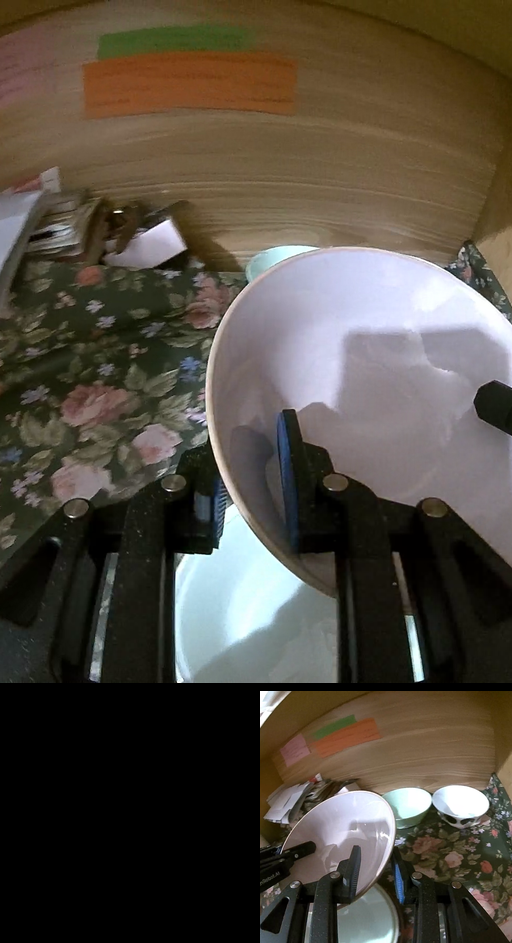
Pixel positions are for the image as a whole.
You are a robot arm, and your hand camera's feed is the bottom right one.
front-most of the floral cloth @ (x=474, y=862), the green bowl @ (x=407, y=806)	floral cloth
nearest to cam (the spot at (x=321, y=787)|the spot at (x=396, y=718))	spot at (x=396, y=718)
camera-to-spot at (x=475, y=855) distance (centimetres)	20.3
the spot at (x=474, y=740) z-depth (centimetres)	24.0
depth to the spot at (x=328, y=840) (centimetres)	18.1
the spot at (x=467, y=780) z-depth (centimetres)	31.9
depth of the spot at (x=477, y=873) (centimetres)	17.6
